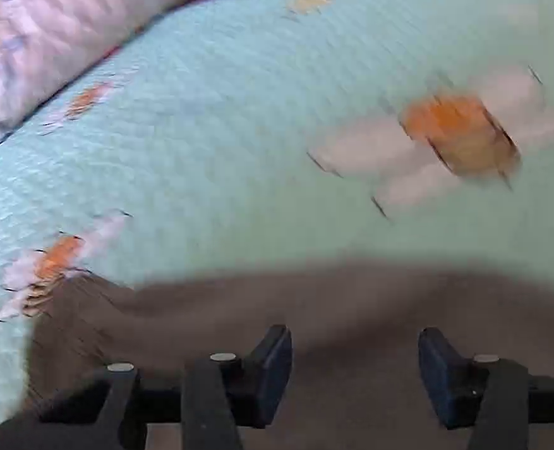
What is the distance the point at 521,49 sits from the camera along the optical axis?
356 millimetres

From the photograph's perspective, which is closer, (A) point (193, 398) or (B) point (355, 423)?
(A) point (193, 398)

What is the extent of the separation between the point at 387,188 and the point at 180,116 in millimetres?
287

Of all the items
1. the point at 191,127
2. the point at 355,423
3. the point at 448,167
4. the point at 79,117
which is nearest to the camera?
the point at 355,423

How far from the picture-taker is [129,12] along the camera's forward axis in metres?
0.86

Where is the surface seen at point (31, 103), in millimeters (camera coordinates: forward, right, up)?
(763, -460, 217)

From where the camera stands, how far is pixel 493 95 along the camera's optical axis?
0.32m

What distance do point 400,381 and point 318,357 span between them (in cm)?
3.4

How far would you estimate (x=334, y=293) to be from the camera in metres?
0.20

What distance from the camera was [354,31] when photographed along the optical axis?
19.74 inches

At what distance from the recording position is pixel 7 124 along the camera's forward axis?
734 mm

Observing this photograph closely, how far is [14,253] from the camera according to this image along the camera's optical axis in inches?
16.80

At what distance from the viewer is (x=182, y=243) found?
0.32 m

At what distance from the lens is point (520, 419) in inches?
2.44

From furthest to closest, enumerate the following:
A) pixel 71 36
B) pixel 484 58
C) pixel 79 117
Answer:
pixel 71 36 → pixel 79 117 → pixel 484 58

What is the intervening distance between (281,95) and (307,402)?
0.33m

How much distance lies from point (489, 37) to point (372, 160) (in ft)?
0.68

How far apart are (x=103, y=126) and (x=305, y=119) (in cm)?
31.3

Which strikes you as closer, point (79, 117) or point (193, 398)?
point (193, 398)

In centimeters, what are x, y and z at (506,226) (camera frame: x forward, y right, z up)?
(22.5, 11.9, -0.1)

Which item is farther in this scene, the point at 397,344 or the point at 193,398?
the point at 397,344

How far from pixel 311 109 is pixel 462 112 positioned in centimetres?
13.3

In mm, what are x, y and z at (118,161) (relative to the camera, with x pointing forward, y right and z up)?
(472, -168, 65)
